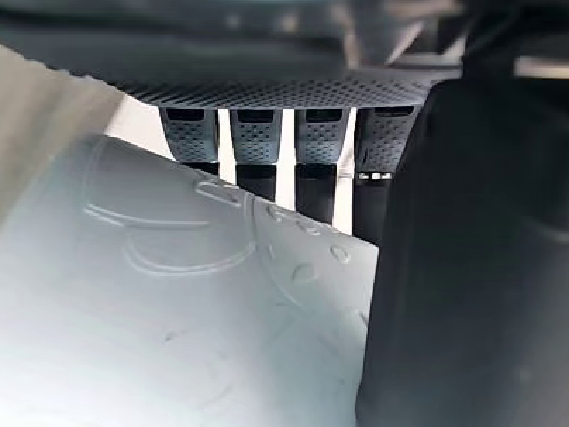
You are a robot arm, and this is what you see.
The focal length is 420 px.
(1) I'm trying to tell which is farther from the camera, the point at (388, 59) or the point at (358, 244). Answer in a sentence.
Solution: Of the point at (388, 59) and the point at (358, 244), the more distant from the viewpoint is the point at (358, 244).
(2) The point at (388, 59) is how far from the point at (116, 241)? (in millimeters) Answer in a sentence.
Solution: The straight-line distance between the point at (116, 241) and the point at (388, 59) is 51 mm.
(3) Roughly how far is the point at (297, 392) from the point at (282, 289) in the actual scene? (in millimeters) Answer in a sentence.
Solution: A straight line from the point at (297, 392) to the point at (282, 289) would be 17 mm long.
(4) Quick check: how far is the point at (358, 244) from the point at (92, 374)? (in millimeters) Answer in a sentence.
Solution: The point at (92, 374) lies at a distance from the point at (358, 244) of about 54 mm.
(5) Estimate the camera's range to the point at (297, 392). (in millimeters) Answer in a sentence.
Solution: From the lens, the point at (297, 392) is about 67 mm away.
